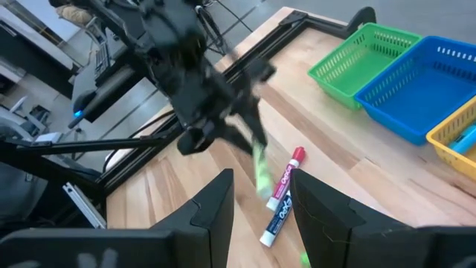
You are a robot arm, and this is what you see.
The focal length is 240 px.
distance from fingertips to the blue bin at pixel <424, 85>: 41.2 centimeters
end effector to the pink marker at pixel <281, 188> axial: 24.5 centimeters
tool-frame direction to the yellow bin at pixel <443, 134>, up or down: down
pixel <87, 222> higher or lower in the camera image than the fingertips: lower
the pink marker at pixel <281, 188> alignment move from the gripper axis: right 5.8 centimeters, then down 16.6 centimeters
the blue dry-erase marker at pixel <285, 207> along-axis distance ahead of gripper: 21.8 centimeters
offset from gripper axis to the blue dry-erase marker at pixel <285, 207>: right 6.1 centimeters, then down 18.2 centimeters
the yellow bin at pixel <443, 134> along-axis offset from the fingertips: 18.5 centimeters
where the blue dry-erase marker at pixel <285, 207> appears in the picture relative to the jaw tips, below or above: below
